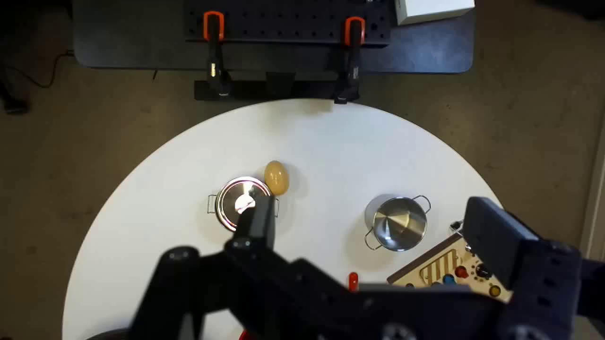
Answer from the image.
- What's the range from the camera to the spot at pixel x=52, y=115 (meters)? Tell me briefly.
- From the lens, the spot at pixel x=52, y=115 is about 1.446 meters away.
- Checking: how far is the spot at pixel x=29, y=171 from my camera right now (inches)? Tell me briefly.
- The estimated depth of the spot at pixel x=29, y=171 from the camera is 57.3 inches.
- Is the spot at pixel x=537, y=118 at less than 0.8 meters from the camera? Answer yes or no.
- no
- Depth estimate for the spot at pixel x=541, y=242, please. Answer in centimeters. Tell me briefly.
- The spot at pixel x=541, y=242 is at a depth of 11.8 centimeters.
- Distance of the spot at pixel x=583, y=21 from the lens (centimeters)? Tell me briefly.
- The camera sees the spot at pixel x=583, y=21 at a depth of 160.8 centimeters.
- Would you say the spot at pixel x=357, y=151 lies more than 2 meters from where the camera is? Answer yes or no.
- no
